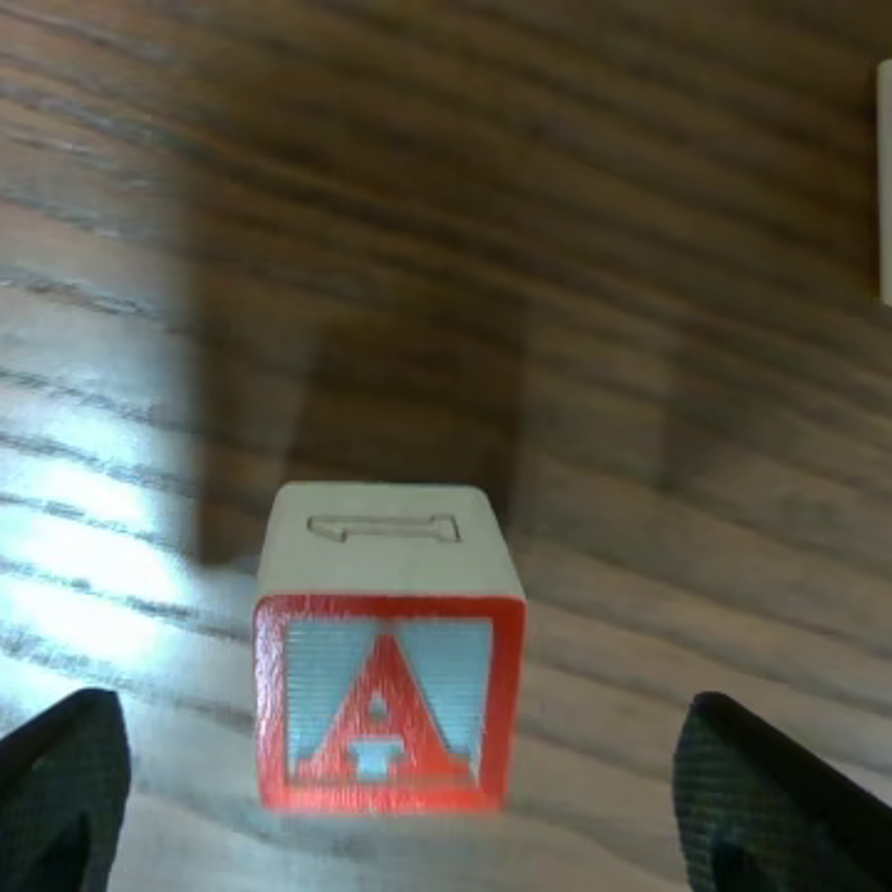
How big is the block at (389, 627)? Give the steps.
Real size ≈ 4.0 cm
Edges: (389, 486), (389, 811)
Size in pixels = 811 - 486 = 325 px
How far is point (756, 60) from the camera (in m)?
0.10
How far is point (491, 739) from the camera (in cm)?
9.3
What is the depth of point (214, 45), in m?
0.09
